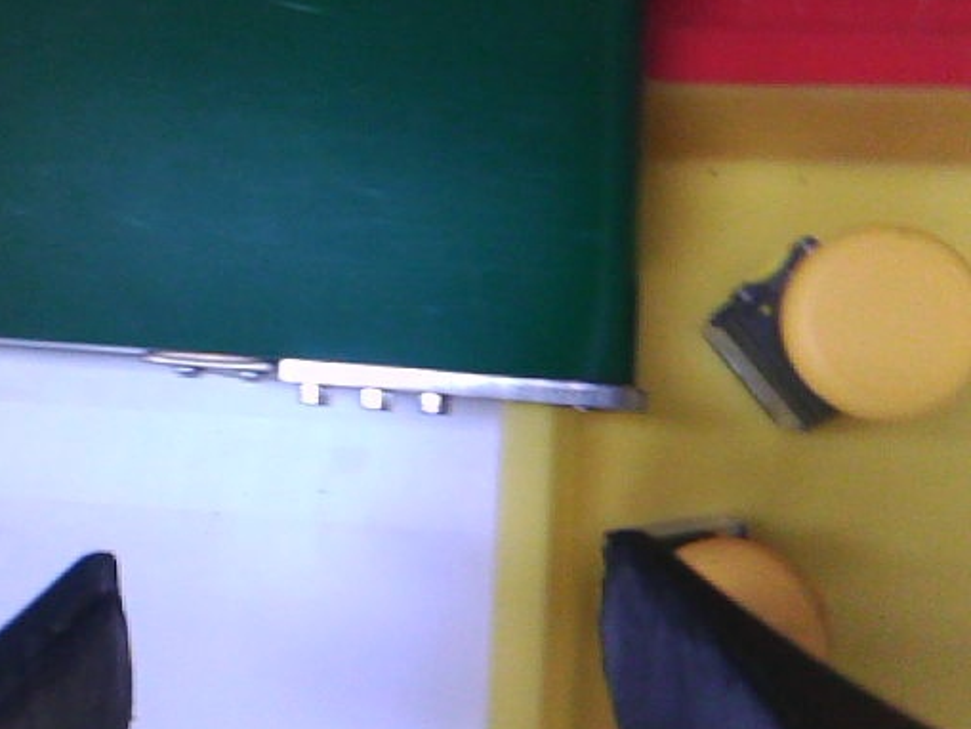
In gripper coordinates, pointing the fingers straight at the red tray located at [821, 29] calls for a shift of 11.2 cm right and 6.5 cm up.
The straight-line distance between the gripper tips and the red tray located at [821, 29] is 19.9 cm.
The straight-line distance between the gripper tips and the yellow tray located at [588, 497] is 16.6 cm.
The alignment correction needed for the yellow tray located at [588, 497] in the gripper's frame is 6.3 cm right and 6.0 cm down.
